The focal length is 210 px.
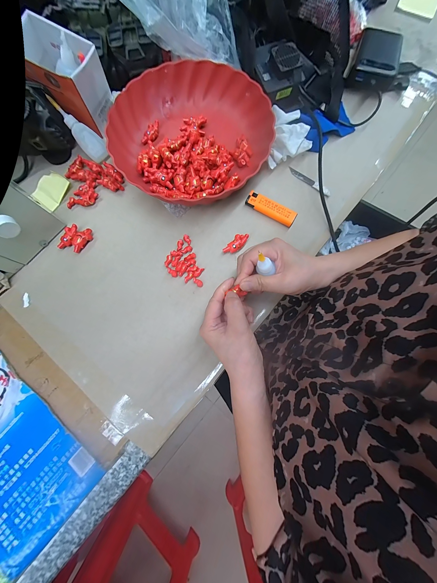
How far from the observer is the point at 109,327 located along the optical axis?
0.294 meters

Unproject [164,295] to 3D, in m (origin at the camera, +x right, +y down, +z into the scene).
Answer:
(-0.080, 0.005, 0.302)

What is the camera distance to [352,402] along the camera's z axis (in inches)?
6.27

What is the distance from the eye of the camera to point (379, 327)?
17.1 centimetres

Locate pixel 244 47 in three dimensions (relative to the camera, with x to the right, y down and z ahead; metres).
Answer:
(0.042, -0.394, 0.332)

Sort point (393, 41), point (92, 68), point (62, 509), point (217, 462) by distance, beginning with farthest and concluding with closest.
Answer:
point (217, 462) → point (393, 41) → point (92, 68) → point (62, 509)

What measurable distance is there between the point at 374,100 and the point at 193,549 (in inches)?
59.53

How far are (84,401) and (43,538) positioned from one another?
153 mm

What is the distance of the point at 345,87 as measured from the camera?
0.382m

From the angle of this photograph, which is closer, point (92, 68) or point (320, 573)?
point (320, 573)

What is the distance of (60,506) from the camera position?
247 millimetres

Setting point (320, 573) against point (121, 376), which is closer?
point (320, 573)

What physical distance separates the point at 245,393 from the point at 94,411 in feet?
0.666

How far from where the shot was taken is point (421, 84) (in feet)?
1.286

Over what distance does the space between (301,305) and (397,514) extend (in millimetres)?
243

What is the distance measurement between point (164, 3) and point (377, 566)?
602mm

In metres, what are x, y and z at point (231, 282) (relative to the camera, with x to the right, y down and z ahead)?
(0.016, -0.012, 0.265)

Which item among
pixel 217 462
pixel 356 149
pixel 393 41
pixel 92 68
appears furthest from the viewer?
pixel 217 462

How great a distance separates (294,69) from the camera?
320 millimetres

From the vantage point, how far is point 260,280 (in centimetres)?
24.9

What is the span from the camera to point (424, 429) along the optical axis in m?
0.114

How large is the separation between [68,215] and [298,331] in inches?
15.54

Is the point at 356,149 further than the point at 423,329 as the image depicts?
Yes
